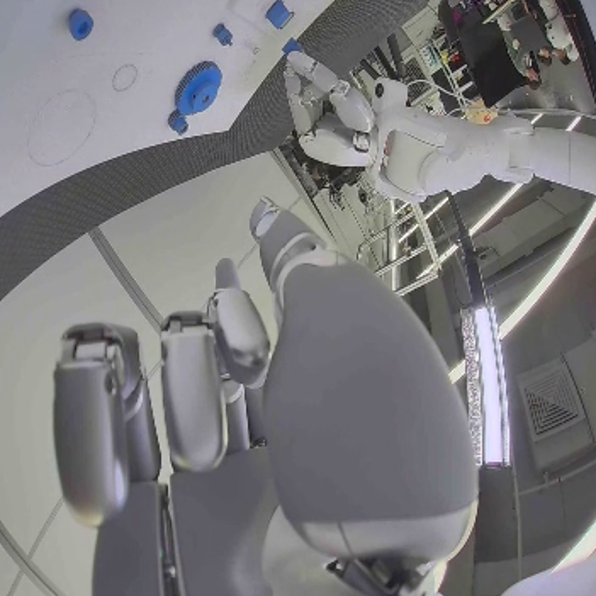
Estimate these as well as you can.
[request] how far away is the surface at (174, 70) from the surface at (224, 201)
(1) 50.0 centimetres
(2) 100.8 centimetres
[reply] 2
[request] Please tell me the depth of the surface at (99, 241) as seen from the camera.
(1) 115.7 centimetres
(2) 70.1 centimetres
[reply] 2
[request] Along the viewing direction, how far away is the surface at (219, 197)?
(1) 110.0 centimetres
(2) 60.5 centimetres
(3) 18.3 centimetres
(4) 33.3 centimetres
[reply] 1
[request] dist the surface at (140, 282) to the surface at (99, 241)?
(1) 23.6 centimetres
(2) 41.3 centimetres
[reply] 1
